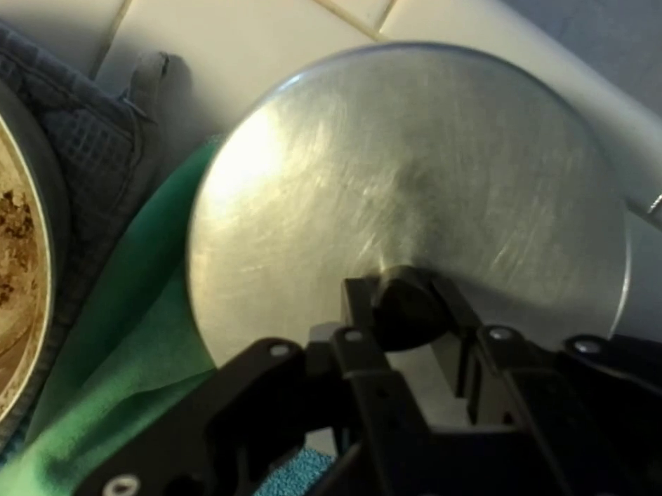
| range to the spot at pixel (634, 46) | 113 centimetres. |
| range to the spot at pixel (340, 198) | 17 centimetres. |
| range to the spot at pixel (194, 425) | 9 centimetres. |
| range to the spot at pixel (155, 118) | 19 centimetres. |
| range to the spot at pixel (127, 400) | 19 centimetres. |
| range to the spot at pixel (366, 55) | 16 centimetres. |
